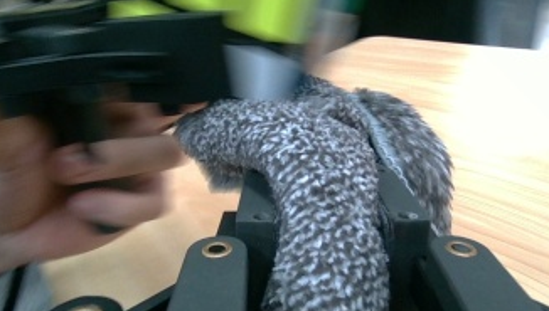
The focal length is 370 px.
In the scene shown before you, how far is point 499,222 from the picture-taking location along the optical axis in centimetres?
24.4

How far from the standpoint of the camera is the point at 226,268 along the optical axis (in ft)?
0.210

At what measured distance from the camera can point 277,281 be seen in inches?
2.74

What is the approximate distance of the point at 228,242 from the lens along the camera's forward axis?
71mm

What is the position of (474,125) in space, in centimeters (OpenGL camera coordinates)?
(19.6, 3.0, -35.2)

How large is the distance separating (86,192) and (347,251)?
14.5cm

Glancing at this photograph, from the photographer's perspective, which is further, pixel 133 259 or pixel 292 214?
pixel 133 259

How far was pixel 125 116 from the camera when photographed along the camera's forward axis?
0.572 feet

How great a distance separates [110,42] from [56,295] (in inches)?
9.97

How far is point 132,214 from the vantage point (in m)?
0.177

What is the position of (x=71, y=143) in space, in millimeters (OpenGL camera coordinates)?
(-84, 5, -155)

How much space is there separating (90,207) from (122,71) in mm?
93

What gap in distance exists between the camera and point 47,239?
0.608ft

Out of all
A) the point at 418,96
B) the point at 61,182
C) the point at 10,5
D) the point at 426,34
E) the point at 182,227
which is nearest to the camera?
the point at 10,5

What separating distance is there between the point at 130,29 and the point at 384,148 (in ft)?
0.246

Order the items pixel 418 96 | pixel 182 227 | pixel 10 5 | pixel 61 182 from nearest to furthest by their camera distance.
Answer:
pixel 10 5 < pixel 61 182 < pixel 182 227 < pixel 418 96

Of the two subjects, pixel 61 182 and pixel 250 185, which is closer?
pixel 250 185

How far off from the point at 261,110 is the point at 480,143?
30.2 centimetres

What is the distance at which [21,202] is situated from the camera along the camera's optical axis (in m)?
0.166

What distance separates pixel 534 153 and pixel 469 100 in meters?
0.117

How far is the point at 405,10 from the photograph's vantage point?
134.9cm

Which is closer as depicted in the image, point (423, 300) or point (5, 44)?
point (423, 300)

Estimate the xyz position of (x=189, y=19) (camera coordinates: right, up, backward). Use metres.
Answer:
(-0.021, 0.035, -0.095)
